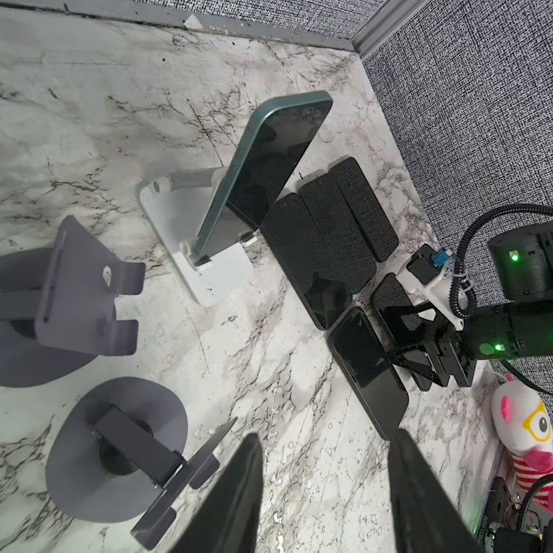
Keeping the gripper fixed, to line up with it the white stand located at (175, 197) would have to be pushed in this view to the right.
To line up with the dark grey stand located at (43, 307), the gripper should sidestep left.
the dark grey stand located at (43, 307) is the destination; in depth from the camera, the white stand located at (175, 197) goes closer
